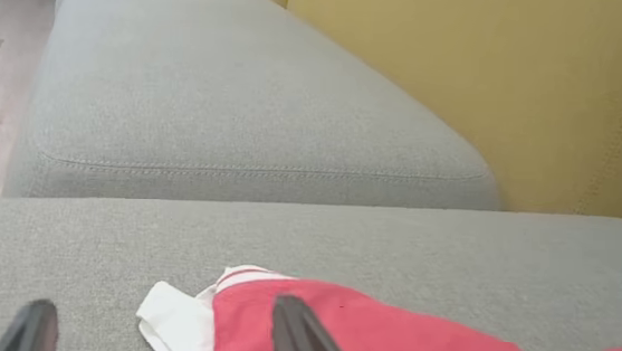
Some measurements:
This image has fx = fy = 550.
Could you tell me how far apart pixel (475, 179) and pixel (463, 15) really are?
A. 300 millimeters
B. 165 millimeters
A
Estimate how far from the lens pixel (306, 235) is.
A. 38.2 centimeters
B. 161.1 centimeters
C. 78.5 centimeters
A
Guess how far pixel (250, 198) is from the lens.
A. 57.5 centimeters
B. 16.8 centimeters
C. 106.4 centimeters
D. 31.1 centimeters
A
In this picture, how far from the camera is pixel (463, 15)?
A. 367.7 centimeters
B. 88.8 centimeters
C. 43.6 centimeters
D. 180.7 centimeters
B
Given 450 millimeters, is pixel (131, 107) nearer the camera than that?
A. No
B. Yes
A
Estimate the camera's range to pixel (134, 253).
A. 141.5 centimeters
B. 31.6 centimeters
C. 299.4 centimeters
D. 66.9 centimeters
B
